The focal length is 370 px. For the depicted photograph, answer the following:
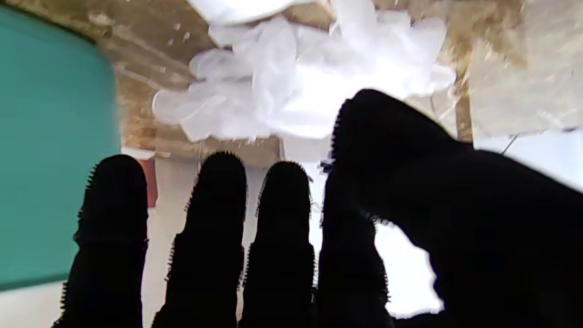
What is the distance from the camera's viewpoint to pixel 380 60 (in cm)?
28.1

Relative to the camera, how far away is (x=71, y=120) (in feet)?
0.680

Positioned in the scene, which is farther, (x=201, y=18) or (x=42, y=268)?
(x=201, y=18)

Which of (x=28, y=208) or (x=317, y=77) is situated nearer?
(x=28, y=208)

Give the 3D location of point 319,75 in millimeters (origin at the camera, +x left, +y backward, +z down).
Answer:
(-20, -287, -66)

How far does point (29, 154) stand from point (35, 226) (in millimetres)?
37

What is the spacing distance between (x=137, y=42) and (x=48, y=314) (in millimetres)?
491

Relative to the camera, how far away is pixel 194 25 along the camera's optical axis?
9.25 inches

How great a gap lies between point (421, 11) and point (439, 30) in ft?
0.097

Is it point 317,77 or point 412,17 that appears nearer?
point 412,17

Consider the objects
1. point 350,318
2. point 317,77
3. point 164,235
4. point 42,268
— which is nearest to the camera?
point 350,318

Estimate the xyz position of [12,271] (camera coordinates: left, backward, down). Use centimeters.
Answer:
(13.1, -16.3, 5.0)

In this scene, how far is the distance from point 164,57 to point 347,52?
0.133m

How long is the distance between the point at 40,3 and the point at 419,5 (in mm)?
212

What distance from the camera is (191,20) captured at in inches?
9.03

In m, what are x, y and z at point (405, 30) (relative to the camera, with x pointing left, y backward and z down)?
(-0.073, -0.250, -0.085)

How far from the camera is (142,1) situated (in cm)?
20.6

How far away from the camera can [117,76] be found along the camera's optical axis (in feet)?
0.991

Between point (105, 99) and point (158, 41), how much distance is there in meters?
0.054

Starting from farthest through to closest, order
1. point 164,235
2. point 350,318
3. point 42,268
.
point 164,235
point 42,268
point 350,318

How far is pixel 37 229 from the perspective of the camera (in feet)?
0.581

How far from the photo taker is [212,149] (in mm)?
655

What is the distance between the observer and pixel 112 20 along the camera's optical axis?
22.0 cm
